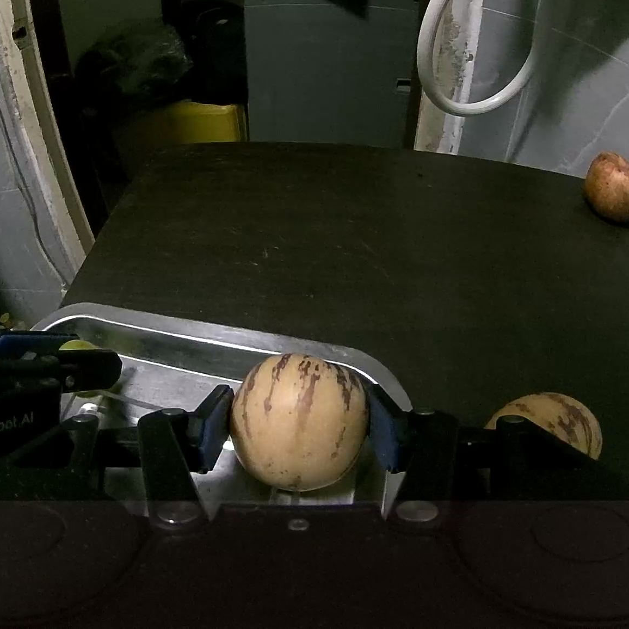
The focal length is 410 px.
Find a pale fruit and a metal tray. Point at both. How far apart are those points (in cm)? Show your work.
Pale fruit: at (298, 414), depth ≈ 11.7 cm
Metal tray: at (174, 359), depth ≈ 19.5 cm
Offset across the image ≈ 6.2 cm
Depth offset = 19.5 − 11.7 = 7.8 cm
Straight-line distance = √(offset across the image² + depth offset²) = √(6.2² + 7.8²) = 10.0 cm
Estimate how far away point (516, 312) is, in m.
0.22
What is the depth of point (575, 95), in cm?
37.7
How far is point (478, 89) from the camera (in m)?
0.53
